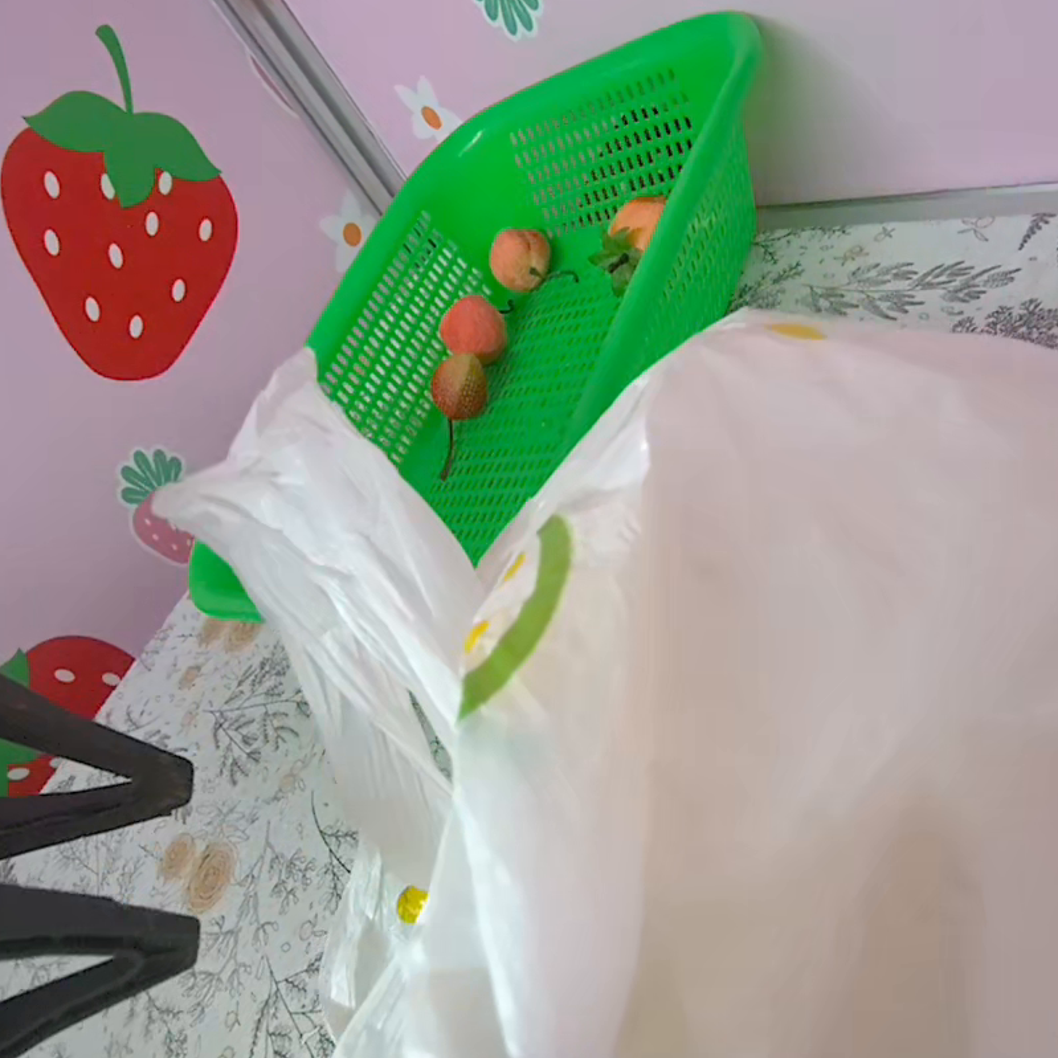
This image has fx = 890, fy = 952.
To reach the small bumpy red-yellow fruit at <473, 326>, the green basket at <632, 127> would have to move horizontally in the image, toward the left.
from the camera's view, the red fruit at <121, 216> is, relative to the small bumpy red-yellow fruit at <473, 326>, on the left.
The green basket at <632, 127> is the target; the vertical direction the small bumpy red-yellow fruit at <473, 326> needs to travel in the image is up.
